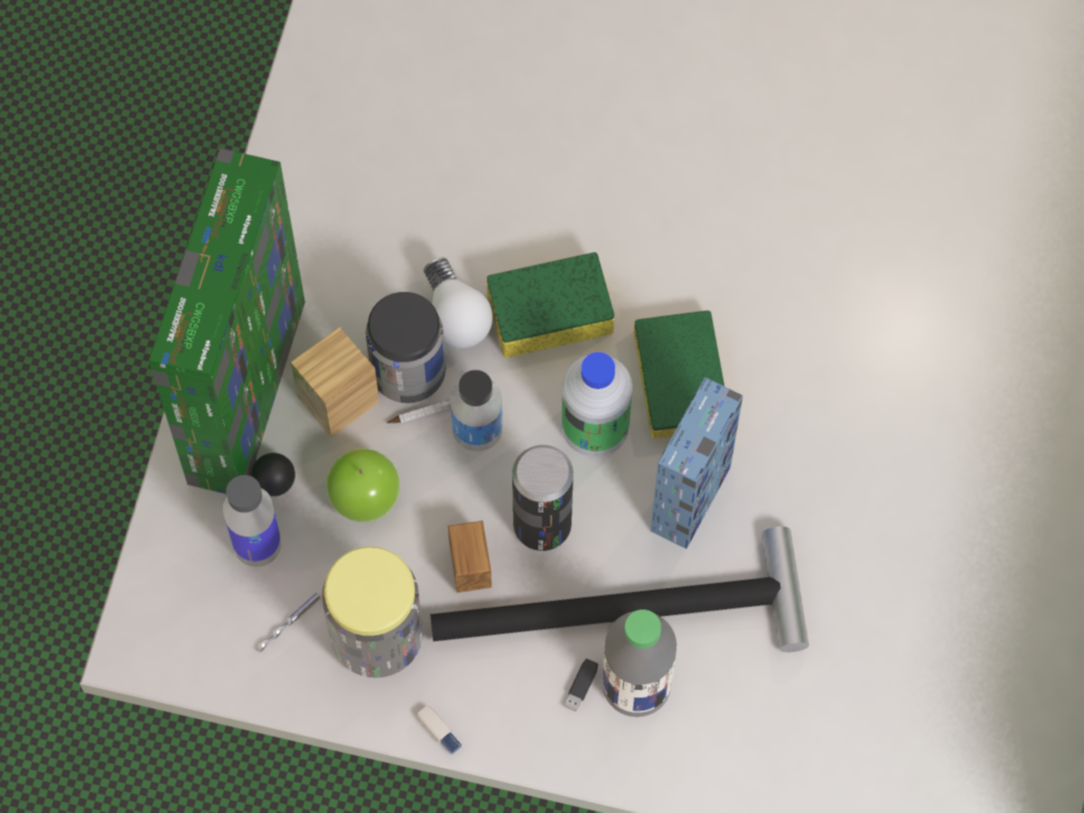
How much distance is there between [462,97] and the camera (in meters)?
2.772

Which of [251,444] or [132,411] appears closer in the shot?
[251,444]

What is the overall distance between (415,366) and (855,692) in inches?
19.17

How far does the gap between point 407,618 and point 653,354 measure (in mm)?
367

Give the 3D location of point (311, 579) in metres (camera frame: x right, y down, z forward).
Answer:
(-0.208, 0.156, 2.583)

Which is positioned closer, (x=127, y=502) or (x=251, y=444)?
(x=251, y=444)

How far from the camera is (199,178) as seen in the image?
11.552ft

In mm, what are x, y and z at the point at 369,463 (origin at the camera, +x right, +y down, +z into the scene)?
(-154, 51, 2562)

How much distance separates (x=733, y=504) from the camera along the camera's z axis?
261.2cm

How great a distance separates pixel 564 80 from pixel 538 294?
0.826 ft

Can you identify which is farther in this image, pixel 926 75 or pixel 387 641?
pixel 926 75

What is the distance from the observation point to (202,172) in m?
3.524

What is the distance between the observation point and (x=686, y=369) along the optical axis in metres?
2.634

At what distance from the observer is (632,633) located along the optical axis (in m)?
2.394

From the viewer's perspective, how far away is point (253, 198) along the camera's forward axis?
2.411 m

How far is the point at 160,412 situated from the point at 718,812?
1.139m

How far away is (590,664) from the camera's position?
2.542 m
